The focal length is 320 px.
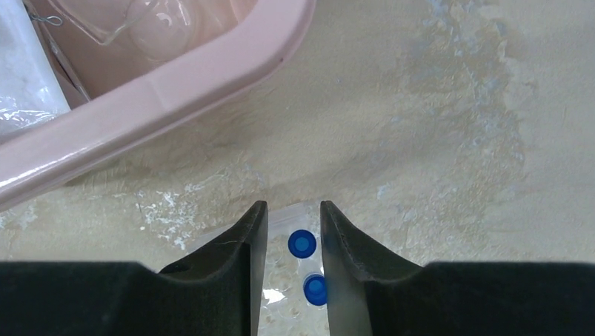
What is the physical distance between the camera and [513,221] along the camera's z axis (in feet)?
0.783

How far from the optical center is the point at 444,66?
23.0 cm

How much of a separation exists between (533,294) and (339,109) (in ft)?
0.665

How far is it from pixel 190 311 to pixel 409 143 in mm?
209

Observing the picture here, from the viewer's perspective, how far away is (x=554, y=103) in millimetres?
236

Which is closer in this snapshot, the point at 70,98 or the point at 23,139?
the point at 23,139

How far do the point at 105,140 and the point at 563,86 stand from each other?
0.966 feet

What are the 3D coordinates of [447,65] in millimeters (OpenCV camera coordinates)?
(107, -73, 230)

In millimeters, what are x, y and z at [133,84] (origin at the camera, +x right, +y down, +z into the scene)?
(-40, -21, 78)

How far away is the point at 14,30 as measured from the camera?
6.17 inches

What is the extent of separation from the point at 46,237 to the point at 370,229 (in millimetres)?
228

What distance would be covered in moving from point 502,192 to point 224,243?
0.738 feet

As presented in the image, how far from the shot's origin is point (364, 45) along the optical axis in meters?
0.226

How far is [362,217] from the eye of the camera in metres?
0.232

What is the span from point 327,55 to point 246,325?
188 mm

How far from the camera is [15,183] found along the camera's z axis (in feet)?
0.259

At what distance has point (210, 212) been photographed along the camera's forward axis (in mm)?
226

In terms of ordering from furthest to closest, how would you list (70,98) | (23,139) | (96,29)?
(96,29) → (70,98) → (23,139)

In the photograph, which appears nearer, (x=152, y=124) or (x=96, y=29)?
(x=152, y=124)

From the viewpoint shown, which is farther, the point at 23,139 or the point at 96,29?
the point at 96,29

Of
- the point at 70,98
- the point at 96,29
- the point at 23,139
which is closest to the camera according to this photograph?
the point at 23,139

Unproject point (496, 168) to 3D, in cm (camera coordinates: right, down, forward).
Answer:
(14.7, 0.0, 23.6)

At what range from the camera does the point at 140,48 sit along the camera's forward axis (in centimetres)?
21.5
